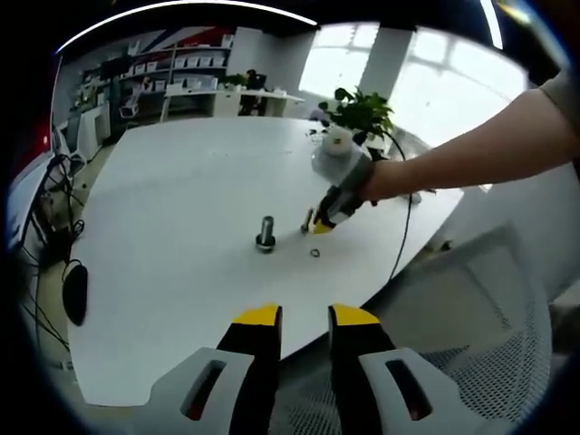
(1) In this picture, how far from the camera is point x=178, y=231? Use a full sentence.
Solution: From the lens, point x=178, y=231 is about 32 centimetres away.
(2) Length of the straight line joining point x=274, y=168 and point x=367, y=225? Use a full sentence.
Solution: The segment joining point x=274, y=168 and point x=367, y=225 has a length of 33 centimetres.
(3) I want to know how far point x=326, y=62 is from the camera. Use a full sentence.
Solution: In camera coordinates, point x=326, y=62 has a depth of 311 centimetres.
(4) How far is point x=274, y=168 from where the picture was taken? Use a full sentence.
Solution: In this image, the depth of point x=274, y=168 is roughly 59 centimetres.
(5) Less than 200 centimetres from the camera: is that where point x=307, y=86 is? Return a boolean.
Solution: False
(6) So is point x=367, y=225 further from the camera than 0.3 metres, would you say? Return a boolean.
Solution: True
